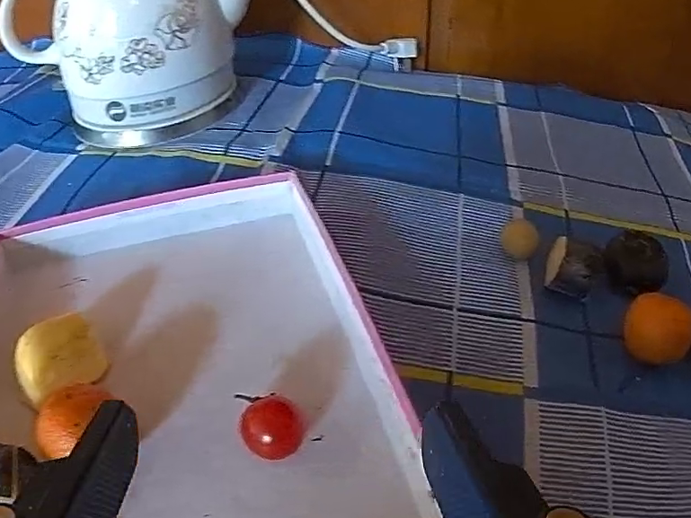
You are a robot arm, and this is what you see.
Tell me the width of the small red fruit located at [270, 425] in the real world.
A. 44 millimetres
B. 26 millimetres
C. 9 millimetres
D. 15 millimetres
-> B
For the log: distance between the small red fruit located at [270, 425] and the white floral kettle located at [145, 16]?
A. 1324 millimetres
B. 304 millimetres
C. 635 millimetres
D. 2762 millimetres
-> B
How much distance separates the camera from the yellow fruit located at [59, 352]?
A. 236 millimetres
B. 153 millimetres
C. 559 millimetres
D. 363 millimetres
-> A
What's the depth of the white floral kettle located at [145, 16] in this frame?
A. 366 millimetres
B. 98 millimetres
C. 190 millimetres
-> A
